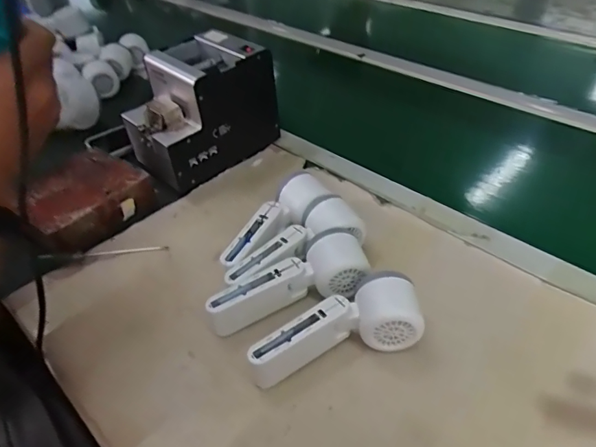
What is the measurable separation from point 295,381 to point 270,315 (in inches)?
2.95

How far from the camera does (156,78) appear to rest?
0.606 m

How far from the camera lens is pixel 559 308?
0.451m

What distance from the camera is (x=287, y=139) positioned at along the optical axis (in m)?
0.688

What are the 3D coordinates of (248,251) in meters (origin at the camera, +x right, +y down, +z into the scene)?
(-0.052, 0.029, 0.485)

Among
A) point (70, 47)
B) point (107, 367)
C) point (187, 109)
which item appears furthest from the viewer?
point (70, 47)

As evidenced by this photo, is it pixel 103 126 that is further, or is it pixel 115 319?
pixel 103 126

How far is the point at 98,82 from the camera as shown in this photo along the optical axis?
75.9cm

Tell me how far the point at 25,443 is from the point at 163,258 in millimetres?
251

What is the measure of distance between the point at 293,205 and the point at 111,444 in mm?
295

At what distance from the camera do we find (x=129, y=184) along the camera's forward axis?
0.566 metres

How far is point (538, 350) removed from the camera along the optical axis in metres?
0.422

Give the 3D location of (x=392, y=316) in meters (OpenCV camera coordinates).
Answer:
(0.083, 0.081, 0.405)

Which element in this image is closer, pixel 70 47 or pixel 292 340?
pixel 292 340

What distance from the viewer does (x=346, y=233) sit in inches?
19.22

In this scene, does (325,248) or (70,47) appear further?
(70,47)

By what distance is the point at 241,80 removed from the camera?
1.901ft

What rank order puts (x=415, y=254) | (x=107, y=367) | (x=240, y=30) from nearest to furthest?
1. (x=107, y=367)
2. (x=415, y=254)
3. (x=240, y=30)

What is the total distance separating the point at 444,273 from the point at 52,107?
0.401 metres

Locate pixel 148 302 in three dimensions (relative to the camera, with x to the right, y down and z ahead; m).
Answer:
(-0.147, 0.078, 0.454)

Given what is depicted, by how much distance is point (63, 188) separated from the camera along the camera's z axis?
1.850 ft

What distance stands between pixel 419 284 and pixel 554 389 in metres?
0.149

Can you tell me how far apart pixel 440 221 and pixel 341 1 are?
125.9 centimetres
